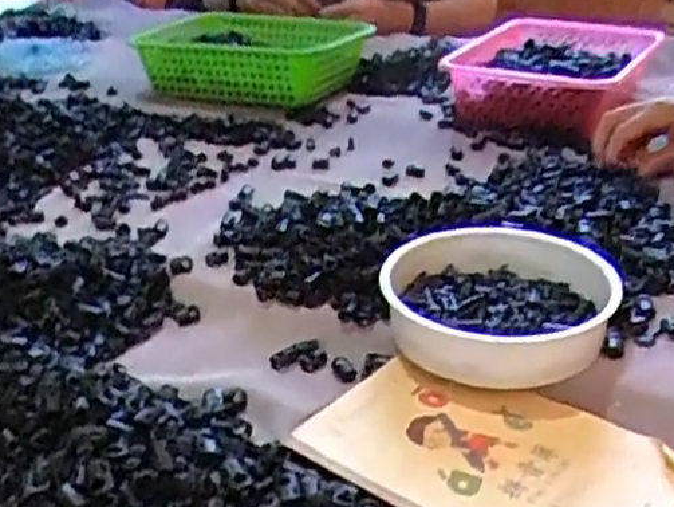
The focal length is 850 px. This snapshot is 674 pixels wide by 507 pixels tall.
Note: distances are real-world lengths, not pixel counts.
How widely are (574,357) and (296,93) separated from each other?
63.8 cm

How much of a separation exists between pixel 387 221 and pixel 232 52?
444 mm

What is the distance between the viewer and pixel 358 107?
1120mm

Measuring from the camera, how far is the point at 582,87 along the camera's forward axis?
39.86 inches

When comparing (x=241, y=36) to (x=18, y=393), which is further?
(x=241, y=36)

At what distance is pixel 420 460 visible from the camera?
512 mm

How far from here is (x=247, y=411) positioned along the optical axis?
565mm

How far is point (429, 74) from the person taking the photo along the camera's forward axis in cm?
119.2

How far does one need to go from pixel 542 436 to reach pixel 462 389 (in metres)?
0.062

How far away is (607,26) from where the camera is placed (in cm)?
127.2

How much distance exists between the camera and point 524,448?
522 millimetres

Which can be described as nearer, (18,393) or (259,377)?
(18,393)

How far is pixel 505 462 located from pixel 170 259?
34.5cm

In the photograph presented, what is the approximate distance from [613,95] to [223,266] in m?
0.607

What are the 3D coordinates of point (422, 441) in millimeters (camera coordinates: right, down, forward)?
(54, 118, 536)

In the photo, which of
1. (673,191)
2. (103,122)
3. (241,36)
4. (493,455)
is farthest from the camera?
(241,36)

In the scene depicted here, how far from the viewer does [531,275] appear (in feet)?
2.191

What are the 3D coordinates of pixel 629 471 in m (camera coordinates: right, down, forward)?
(0.172, 0.129, 0.505)

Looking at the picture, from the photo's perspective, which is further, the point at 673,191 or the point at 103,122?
the point at 103,122

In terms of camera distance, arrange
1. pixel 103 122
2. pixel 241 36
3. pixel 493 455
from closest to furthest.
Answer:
pixel 493 455 → pixel 103 122 → pixel 241 36

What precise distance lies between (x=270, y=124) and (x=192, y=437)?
573mm

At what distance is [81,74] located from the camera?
4.151 ft

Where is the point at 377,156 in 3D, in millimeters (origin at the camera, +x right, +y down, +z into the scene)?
(45, -109, 965)
